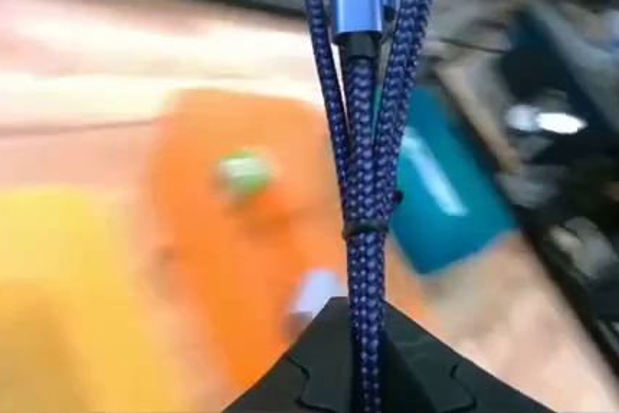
(1) Please find the distance between the lavender cube at x=315, y=287 and the gripper's fingertips. Measure in cm. Leave out the unit.
Solution: 22.2
(2) move needed by the fingertips to reach the knot at x=359, y=229, gripper frame
Measure in cm.
Solution: 0.2 to the left; 2.8 up; 1.8 back
(3) Give me the side offset to the orange bin at x=255, y=248, measured from the fingertips. Measure in cm.
Solution: 5.7 to the left
(4) Advance the TCP 53 cm along its approach direction: would it remain short of the orange bin at x=255, y=248?
Solution: Nope.
(5) Determine if the end effector, advanced 60 cm along its pointing direction, would still be short of the green ball at x=241, y=171.
Solution: Nope.
(6) how far left or right do the fingers have to go to be in line with the green ball at x=241, y=171
Measure in cm.
Solution: 6.8 to the left
